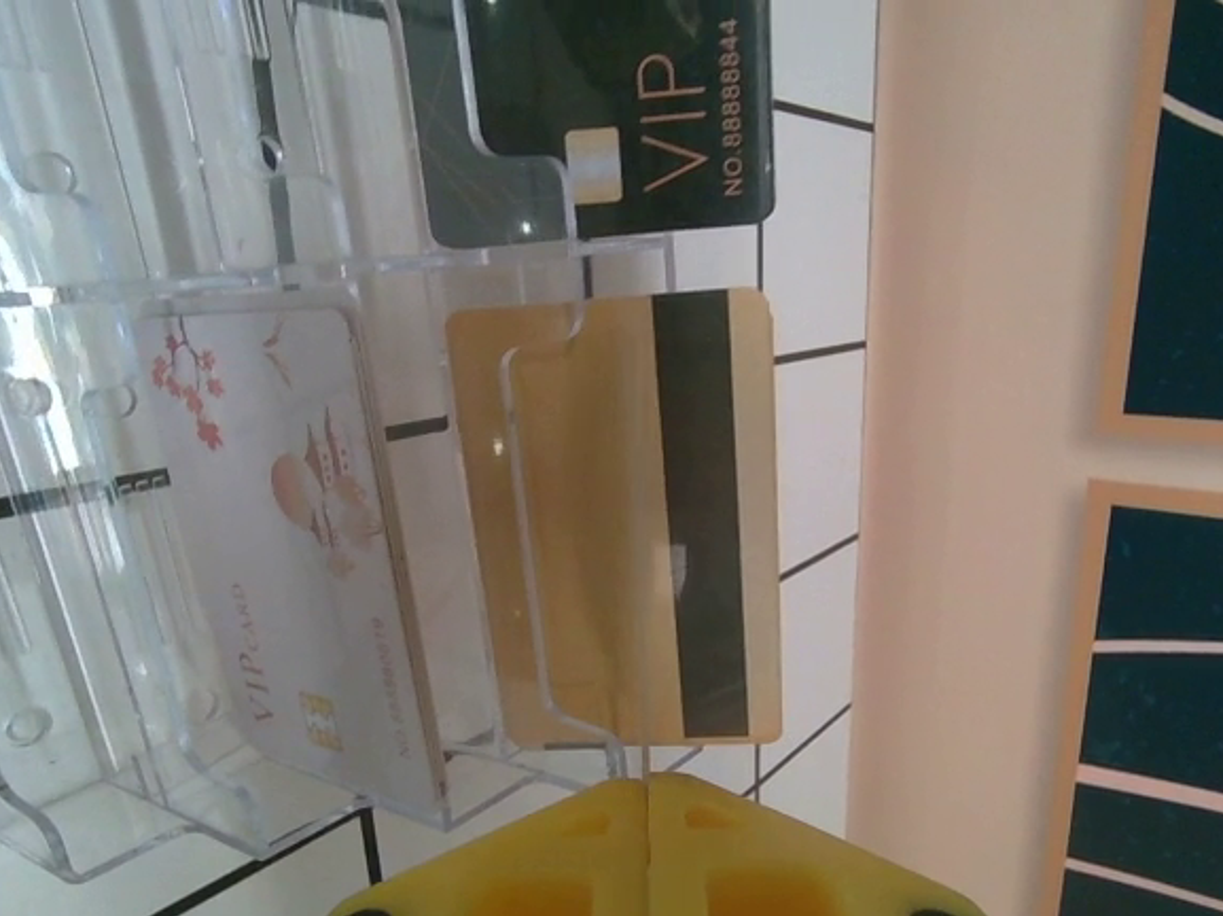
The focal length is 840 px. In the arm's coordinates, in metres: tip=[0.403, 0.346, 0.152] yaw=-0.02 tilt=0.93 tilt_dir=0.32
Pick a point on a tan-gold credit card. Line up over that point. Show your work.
Tan-gold credit card: at (617, 418)
Where the gripper would land: (241, 655)
Error right in the picture ≈ 0.038 m
Error up in the picture ≈ 0.042 m
Picture right, in the arm's axes = (cos(yaw), sin(yaw)) = (cos(-0.02), sin(-0.02)) = (1.000, -0.020)
Picture up, in the arm's axes = (-sin(yaw), cos(yaw)) = (0.020, 1.000)
Move = error right × picture right + error up × picture up = 0.038 × (1.000, -0.020) + 0.042 × (0.020, 1.000) = (0.039, 0.041) m
Goal = tip + move = (0.403, 0.346) + (0.039, 0.041) = (0.442, 0.387) m
Length of the move = √(0.039² + 0.041²) = 0.057 m
Lined up to begin with (within 0.02 m)? 0.057 ≥ 0.02, so no
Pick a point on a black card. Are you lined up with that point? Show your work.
Black card: at (645, 94)
Where the gripper would land: (241, 655)
Error right in the picture ≈ 0.039 m
Error up in the picture ≈ 0.090 m
Picture right, in the arm's axes = (cos(yaw), sin(yaw)) = (cos(-0.02), sin(-0.02)) = (1.000, -0.020)
Picture up, in the arm's axes = (-sin(yaw), cos(yaw)) = (0.020, 1.000)
Move = error right × picture right + error up × picture up = 0.039 × (1.000, -0.020) + 0.090 × (0.020, 1.000) = (0.041, 0.089) m
Goal = tip + move = (0.403, 0.346) + (0.041, 0.089) = (0.444, 0.435) m
Length of the move = √(0.041² + 0.089²) = 0.098 m
Lined up (within 0.02 m)? 0.098 ≥ 0.02, so no
